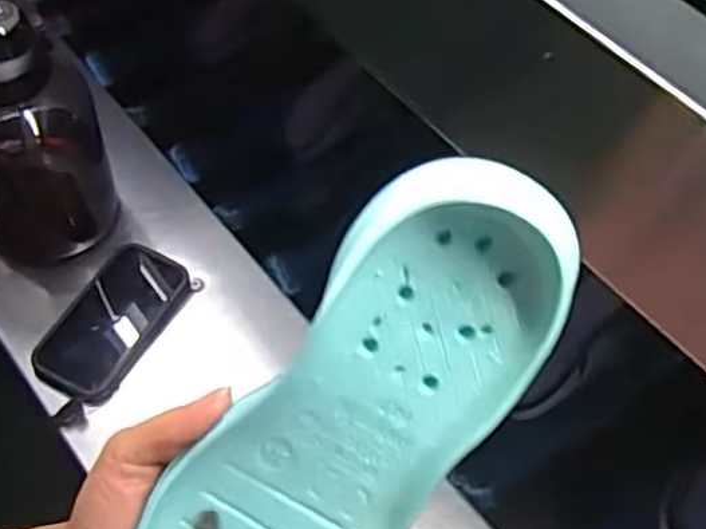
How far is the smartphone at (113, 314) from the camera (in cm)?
71.3
